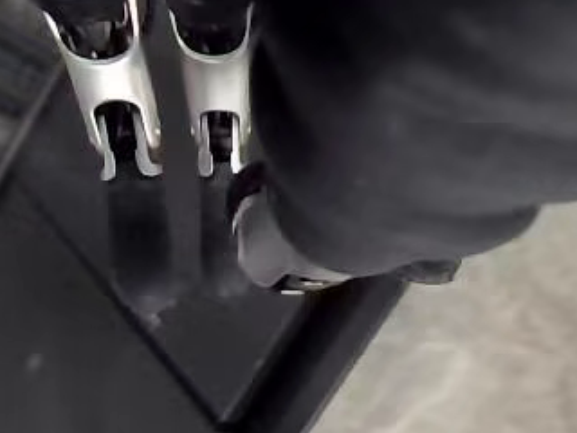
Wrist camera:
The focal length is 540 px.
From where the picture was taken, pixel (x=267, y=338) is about 288mm away.
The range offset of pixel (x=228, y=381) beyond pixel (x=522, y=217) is 219mm.
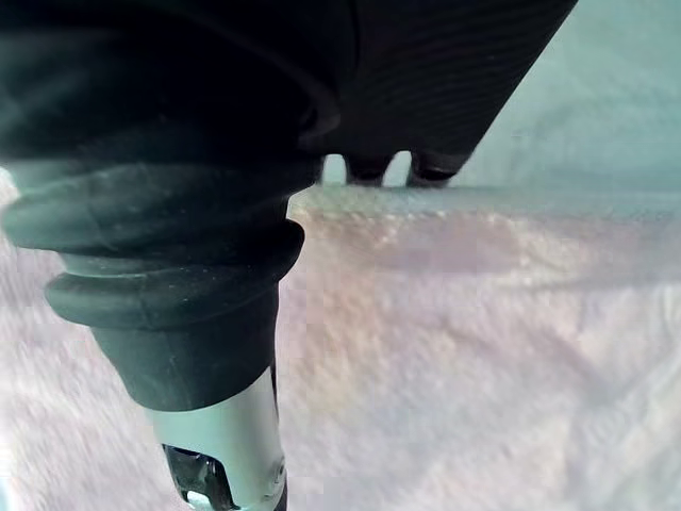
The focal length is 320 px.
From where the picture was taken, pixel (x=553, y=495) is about 178mm away.
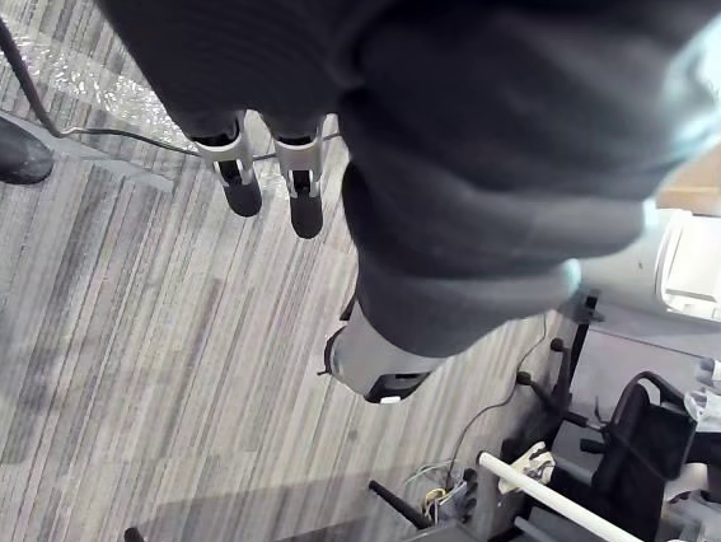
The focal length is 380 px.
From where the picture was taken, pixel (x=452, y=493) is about 1554mm away.
